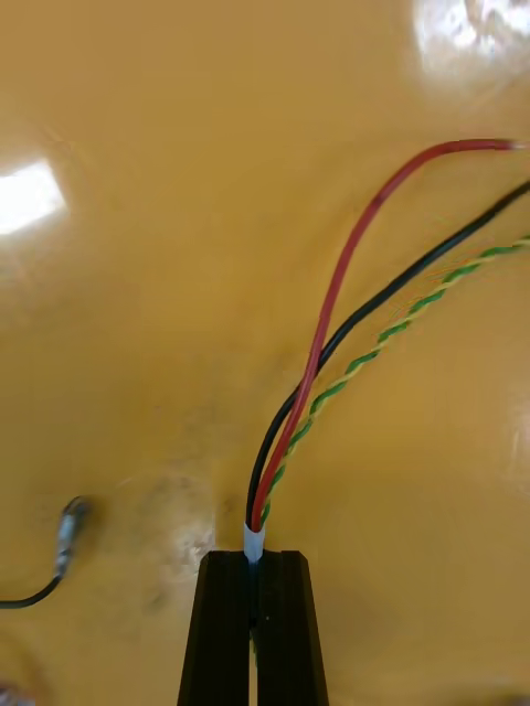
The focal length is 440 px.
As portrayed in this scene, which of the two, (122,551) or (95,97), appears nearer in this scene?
(95,97)

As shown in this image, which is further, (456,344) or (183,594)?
(183,594)

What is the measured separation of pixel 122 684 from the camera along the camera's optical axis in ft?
0.42

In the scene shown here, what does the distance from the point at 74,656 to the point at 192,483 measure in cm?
7.0

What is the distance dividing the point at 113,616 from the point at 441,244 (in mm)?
126

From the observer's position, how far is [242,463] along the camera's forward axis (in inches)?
4.09

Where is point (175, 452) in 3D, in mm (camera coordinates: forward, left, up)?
(103, 19, -24)

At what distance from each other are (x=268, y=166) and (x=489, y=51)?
44 millimetres

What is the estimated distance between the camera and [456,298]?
0.09 metres

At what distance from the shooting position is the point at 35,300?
0.09 metres

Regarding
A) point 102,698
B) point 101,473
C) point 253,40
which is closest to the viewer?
point 253,40

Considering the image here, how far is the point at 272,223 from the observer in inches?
3.44

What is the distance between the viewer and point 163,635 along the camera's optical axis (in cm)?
12.1

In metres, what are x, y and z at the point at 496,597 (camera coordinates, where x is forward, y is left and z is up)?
(0.114, -0.064, -0.065)

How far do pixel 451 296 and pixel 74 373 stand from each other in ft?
0.27

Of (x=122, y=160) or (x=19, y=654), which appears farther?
(x=19, y=654)

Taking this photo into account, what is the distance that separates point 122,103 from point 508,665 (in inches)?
6.72

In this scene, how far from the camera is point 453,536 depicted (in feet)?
0.36

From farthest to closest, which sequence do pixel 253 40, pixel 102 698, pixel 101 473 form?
pixel 102 698 → pixel 101 473 → pixel 253 40

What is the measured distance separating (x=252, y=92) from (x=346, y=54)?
1.8 centimetres

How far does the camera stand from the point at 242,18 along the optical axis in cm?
7.7

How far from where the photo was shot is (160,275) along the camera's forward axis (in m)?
0.09

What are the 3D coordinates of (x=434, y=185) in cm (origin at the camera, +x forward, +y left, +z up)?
(8.4, -3.5, 3.3)
